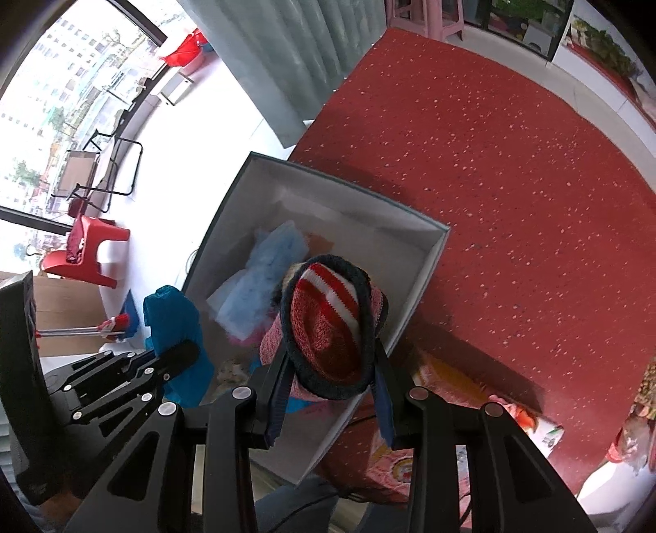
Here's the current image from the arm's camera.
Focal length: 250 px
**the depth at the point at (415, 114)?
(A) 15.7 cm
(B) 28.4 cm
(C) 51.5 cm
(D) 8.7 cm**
B

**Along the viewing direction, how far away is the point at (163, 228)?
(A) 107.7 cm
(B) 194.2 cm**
A

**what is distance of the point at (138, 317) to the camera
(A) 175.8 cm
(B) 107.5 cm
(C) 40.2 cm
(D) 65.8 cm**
B

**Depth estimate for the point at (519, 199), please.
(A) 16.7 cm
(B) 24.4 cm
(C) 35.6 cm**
B

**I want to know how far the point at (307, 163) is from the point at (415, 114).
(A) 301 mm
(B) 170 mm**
B

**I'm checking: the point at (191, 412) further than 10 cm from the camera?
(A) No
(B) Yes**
A

